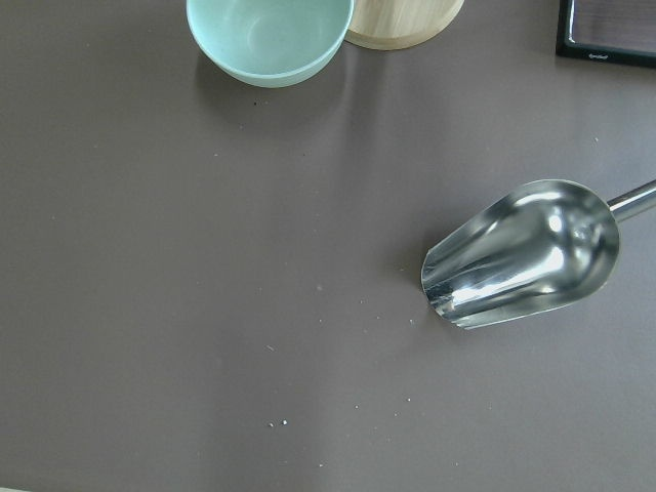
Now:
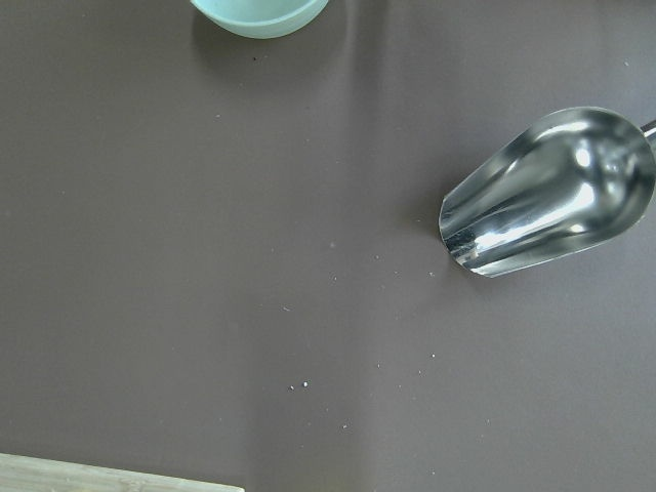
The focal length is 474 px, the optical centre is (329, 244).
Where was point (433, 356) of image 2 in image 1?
[408, 400]
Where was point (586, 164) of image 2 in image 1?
[558, 229]
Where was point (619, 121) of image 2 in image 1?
[588, 194]
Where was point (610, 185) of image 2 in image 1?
[578, 250]
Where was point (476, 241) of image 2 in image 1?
[453, 294]
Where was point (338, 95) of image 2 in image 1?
[333, 146]
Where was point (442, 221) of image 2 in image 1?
[424, 273]
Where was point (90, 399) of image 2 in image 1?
[67, 427]
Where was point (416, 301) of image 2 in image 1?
[396, 347]
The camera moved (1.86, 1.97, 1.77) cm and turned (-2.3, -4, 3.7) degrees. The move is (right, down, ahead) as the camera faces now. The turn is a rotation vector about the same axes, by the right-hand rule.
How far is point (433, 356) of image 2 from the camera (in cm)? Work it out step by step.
Match in image 1: (408, 400)
Lens distortion: small
Without the rotation = (408, 400) rotated by (2.3, 4, -3.7) degrees = (451, 375)
Disparity in y = 375 - 356 = 19 px
Pixels from centre = 375 - 244 = 131 px
Depth = (focal length * move down - pixels from centre * move ahead) / disparity = (474 * 1.97 - 131 * 1.77) / 19 = (933.78 - 231.87) / 19 = 701.91 / 19 = 36.9 cm
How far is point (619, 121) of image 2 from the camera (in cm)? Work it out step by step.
Match in image 1: (588, 194)
Lens distortion: small
Without the rotation = (588, 194) rotated by (2.3, 4, -3.7) degrees = (630, 154)
Disparity in y = 154 - 121 = 33 px
Pixels from centre = 154 - 244 = -90 px
Depth = (focal length * move down - pixels from centre * move ahead) / disparity = (474 * 1.97 - (-90) * 1.77) / 33 = (933.78 - (-159.3)) / 33 = 1093.08 / 33 = 33.1 cm
